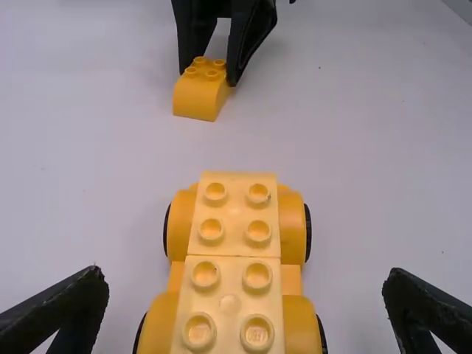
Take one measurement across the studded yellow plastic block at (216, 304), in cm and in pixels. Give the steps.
Actual size ≈ 3.1 cm
Edges: (178, 304), (282, 304)
Size in the image = 282 − 178 = 104 px
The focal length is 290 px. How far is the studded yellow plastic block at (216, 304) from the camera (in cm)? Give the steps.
Depth = focal length × actual size / size in the image = 290 × 3.1 / 104 = 8.6 cm
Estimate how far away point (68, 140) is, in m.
0.19
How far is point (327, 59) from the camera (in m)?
0.26
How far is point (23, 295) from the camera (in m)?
0.13
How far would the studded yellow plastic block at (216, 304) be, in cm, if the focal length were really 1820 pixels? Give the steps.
Depth = focal length × actual size / size in the image = 1820 × 3.1 / 104 = 54.2 cm
